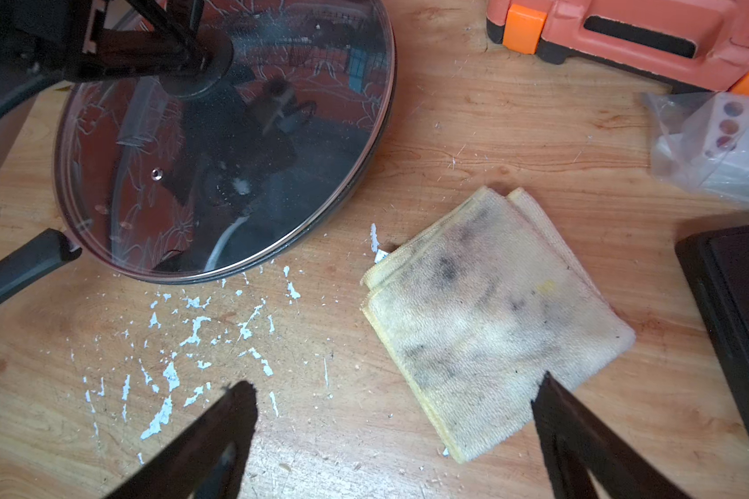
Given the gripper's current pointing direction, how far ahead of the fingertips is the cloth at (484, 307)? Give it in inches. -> 5.1
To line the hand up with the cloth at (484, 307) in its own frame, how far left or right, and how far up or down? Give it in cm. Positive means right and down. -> 7.0, 7.7
